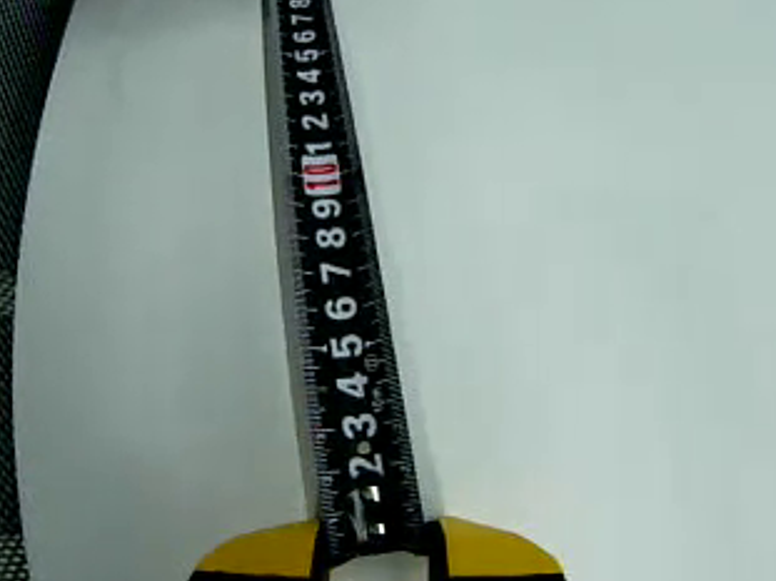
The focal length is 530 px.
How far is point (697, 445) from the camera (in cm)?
13.2
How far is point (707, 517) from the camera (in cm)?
12.4
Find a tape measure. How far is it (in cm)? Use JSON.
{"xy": [338, 322], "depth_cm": 13.0}
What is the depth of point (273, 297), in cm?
15.0
